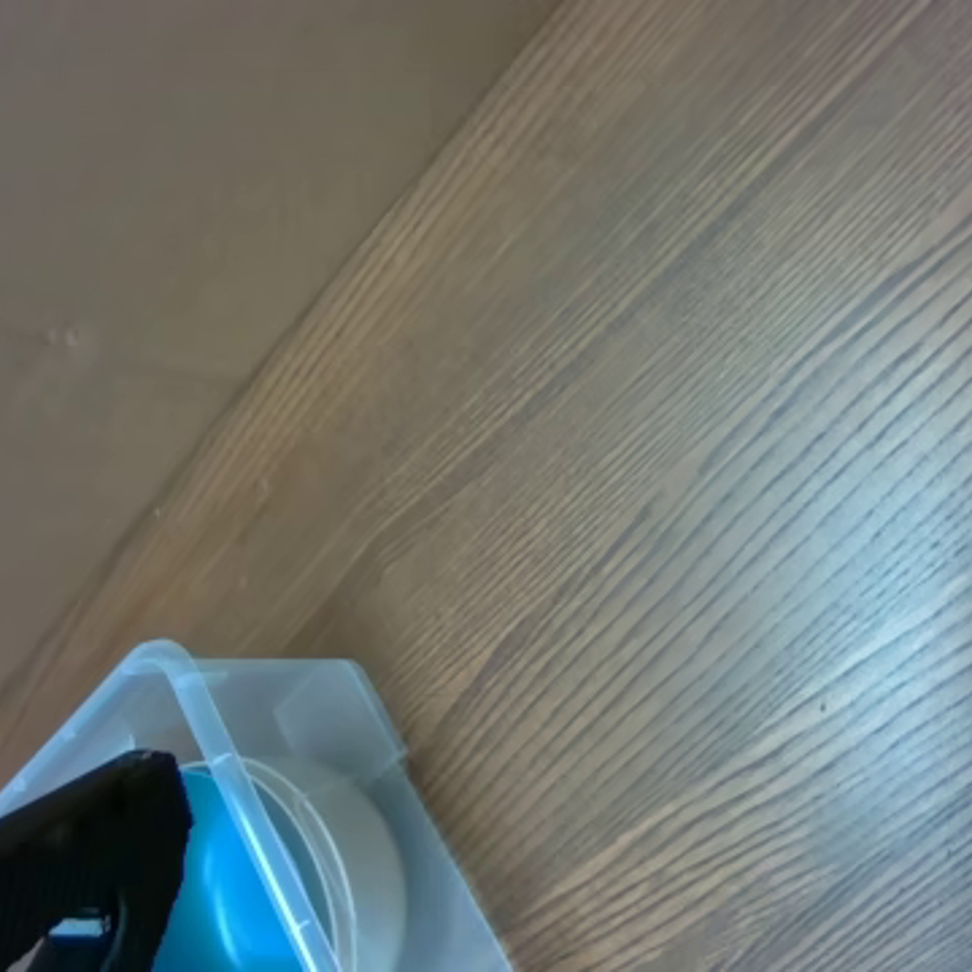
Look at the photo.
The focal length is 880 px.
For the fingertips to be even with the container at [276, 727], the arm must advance 0.305 m.
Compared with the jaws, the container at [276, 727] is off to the left.
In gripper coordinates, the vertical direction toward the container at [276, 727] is down.
